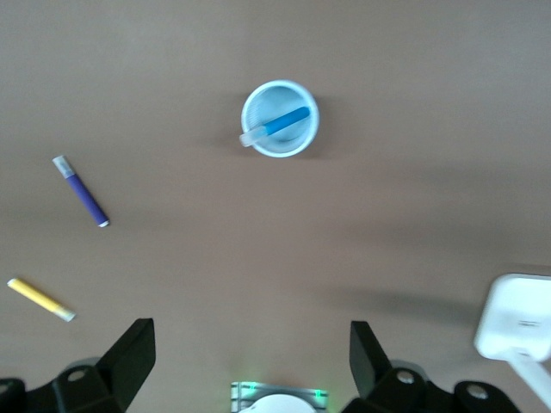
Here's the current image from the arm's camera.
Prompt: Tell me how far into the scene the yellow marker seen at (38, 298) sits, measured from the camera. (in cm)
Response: 63.6 cm

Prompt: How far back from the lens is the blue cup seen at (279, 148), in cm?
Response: 44.1 cm

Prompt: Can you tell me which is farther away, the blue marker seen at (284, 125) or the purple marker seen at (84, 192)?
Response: the purple marker

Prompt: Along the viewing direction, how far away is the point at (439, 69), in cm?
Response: 45.2 cm

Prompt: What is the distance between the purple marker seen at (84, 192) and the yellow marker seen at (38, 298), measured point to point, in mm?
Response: 260 mm

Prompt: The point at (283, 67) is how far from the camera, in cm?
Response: 46.8 cm

